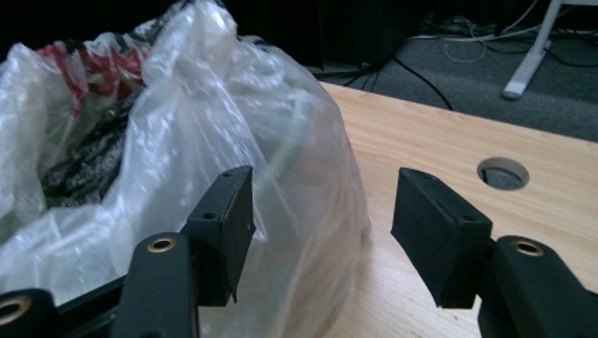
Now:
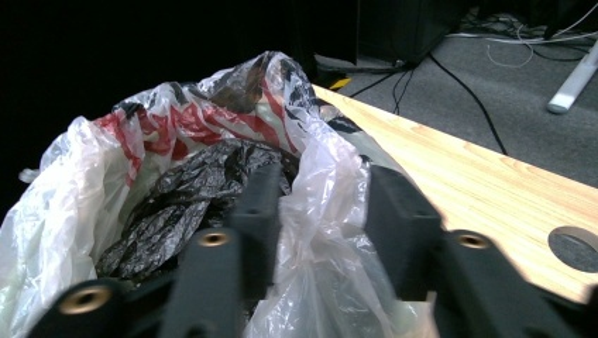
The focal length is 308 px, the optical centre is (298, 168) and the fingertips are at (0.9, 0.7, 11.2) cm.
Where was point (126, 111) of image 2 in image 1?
[66, 46]
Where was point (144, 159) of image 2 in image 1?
[89, 95]
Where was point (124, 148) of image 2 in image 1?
[66, 77]
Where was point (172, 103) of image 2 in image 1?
[113, 45]
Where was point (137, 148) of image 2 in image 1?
[80, 81]
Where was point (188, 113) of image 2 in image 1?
[131, 58]
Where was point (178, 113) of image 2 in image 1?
[121, 58]
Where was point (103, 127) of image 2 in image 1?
[44, 56]
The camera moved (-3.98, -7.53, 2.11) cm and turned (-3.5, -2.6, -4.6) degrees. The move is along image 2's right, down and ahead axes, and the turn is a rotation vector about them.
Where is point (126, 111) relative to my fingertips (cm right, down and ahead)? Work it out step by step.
In image 1: (66, 46)
Lens distortion: small
Corrected for the turn = (66, 46) rotated by (3.5, 2.6, 4.6) degrees = (92, 10)
Shift in y = 10 - 111 = -101 px
Pixels from centre = 10 - 168 = -158 px
Depth = (focal length * move down - pixels from centre * move ahead) / shift = (308 * (-7.53) - (-158) * 2.11) / (-101) = (-2319.24 - (-333.38)) / (-101) = -1985.86 / (-101) = 19.7 cm
Right of the camera = (x - centre x) * depth / focal length = (126 - 298) * 19.7 / 308 = -11.0 cm
Down from the camera = (y - centre y) * depth / focal length = (111 - 168) * 19.7 / 308 = -3.6 cm
From the fingertips = (right, down, depth) - fingertips = (-11.0, -3.6, 19.7) - (0.9, 0.7, 11.2) = (-11.9, -4.3, 8.5) cm
Is that point where the fingertips would close? no
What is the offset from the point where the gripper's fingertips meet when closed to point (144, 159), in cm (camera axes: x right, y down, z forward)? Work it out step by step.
In image 1: (89, 95)
Lens distortion: small
Corrected for the turn = (89, 95) rotated by (3.5, 2.6, 4.6) degrees = (112, 61)
Shift in y = 61 - 159 = -98 px
Pixels from centre = 61 - 168 = -107 px
Depth = (focal length * move down - pixels from centre * move ahead) / shift = (308 * (-7.53) - (-107) * 2.11) / (-98) = (-2319.24 - (-225.77)) / (-98) = -2093.47 / (-98) = 21.4 cm
Right of the camera = (x - centre x) * depth / focal length = (144 - 298) * 21.4 / 308 = -10.7 cm
Down from the camera = (y - centre y) * depth / focal length = (159 - 168) * 21.4 / 308 = -0.6 cm
From the fingertips = (right, down, depth) - fingertips = (-10.7, -0.6, 21.4) - (0.9, 0.7, 11.2) = (-11.6, -1.3, 10.2) cm
Is that point where the fingertips would close? no
